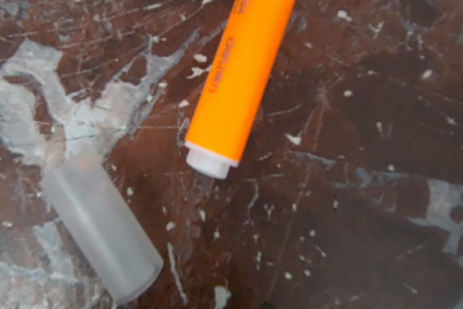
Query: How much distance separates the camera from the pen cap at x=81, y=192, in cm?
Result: 10.2cm
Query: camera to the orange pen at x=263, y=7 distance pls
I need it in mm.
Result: 94mm
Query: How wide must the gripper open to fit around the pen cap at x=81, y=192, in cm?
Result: 1.7cm
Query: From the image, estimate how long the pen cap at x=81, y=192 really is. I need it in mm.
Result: 41mm
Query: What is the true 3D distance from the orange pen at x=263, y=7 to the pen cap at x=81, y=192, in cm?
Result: 6.9cm
